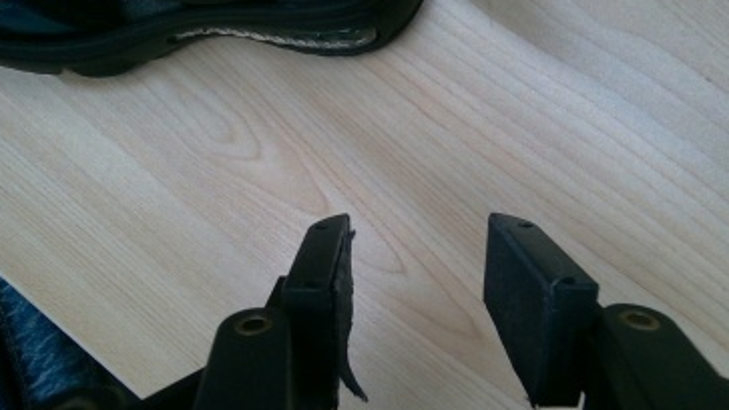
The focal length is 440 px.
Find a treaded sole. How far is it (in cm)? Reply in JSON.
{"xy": [101, 55], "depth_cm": 16.4}
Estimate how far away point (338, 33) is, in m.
0.154
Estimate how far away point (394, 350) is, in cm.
17.8
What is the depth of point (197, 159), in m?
0.183
